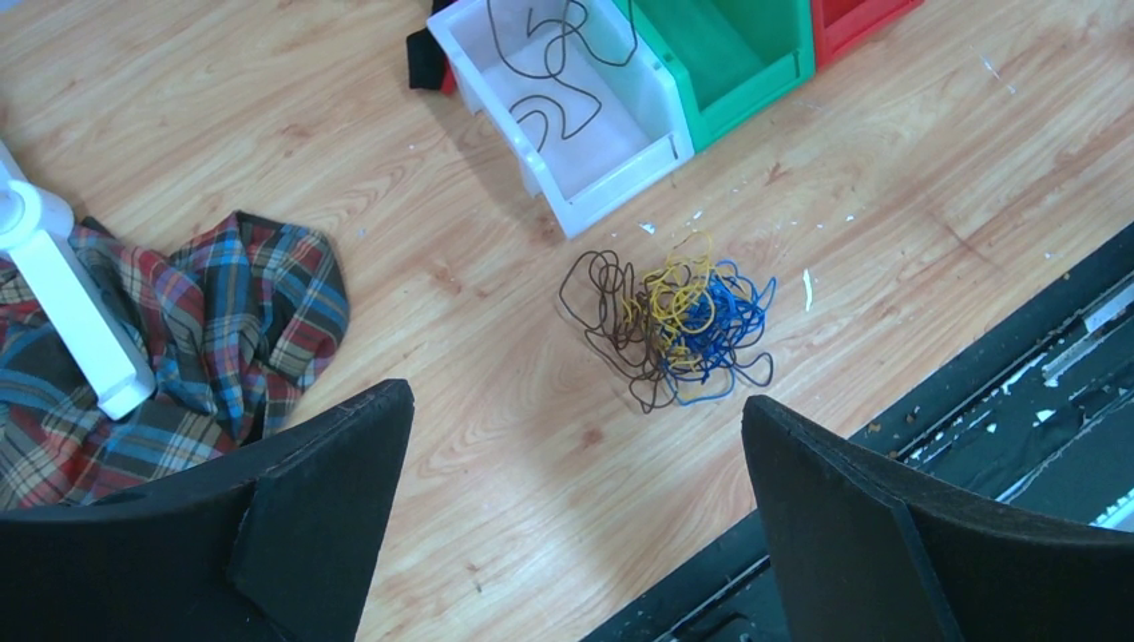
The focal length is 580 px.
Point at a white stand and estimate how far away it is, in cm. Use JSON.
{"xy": [36, 220], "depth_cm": 42.3}
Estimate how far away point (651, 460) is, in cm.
44.3
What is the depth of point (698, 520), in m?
0.436
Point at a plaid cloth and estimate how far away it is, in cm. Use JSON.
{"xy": [234, 310], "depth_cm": 40.3}
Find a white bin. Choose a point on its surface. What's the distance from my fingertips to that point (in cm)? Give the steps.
Where the fingertips would meet: at (574, 399), depth ≈ 14.9 cm
White bin: at (589, 173), depth ≈ 47.5 cm
Ahead = object depth - fingertip depth = 47.5 - 14.9 = 32.6 cm
Right of the fingertips ≈ 1.1 cm
Down from the fingertips ≈ -14.5 cm
Straight-line distance = √(ahead² + right² + down²) = √(32.6² + 1.1² + (-14.5)²) = 35.7 cm
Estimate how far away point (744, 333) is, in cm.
42.0
